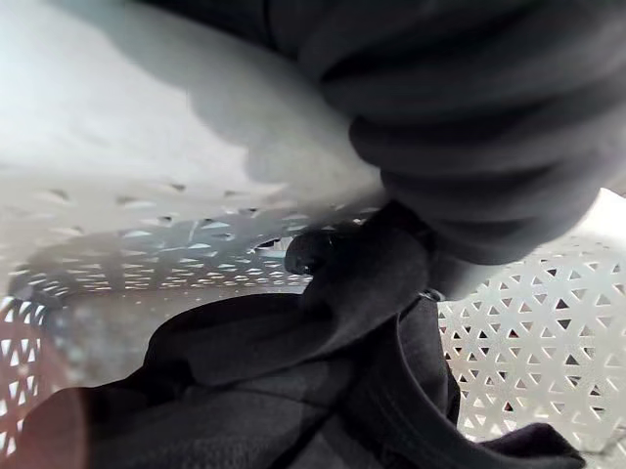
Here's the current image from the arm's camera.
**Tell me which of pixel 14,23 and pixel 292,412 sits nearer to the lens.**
Pixel 14,23.

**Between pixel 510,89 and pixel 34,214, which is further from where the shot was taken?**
Pixel 34,214.

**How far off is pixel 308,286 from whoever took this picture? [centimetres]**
Approx. 8.3 cm.

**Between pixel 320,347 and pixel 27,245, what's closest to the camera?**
Pixel 320,347.

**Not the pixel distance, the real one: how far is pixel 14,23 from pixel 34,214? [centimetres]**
Approx. 6.1 cm.

